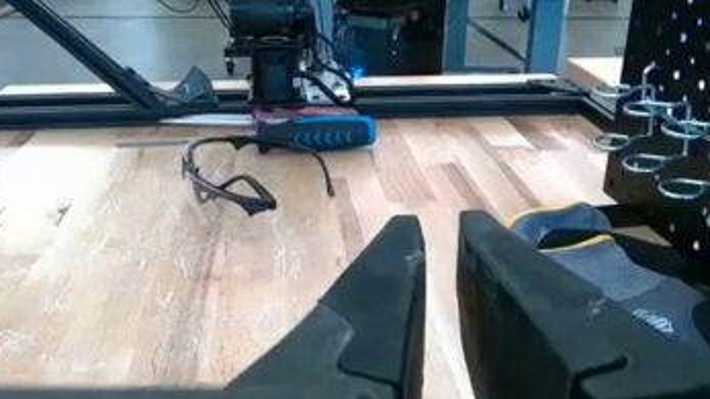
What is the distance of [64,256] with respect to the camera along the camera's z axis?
483 millimetres

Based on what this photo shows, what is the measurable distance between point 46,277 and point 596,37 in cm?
433.4

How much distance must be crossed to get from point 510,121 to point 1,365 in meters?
0.569

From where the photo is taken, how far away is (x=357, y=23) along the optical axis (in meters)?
2.563

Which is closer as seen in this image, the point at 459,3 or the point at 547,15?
the point at 547,15

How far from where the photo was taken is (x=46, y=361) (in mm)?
382

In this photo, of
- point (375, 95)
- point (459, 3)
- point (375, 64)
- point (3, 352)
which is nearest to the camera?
point (3, 352)

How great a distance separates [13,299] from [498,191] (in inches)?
15.18

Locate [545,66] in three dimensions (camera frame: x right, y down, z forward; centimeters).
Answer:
(69.4, -48.6, 236.7)

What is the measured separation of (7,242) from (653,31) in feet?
1.629

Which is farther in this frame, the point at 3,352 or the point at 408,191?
the point at 408,191

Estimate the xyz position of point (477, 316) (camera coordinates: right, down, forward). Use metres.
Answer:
(0.017, 0.016, 0.092)

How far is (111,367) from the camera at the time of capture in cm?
37.7

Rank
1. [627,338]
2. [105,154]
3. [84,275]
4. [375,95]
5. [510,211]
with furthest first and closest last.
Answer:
[375,95] > [105,154] > [510,211] > [84,275] > [627,338]

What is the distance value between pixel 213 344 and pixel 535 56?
216.5cm

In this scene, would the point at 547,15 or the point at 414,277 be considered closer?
the point at 414,277

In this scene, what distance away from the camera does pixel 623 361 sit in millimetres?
63

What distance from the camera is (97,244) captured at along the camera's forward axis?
1.646 ft

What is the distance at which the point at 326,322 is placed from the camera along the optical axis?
0.234 feet

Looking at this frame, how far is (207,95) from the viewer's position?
29.90 inches

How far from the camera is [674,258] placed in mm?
443

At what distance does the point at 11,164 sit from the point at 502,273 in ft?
2.138

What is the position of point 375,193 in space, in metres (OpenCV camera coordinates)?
(0.018, -0.007, 0.582)
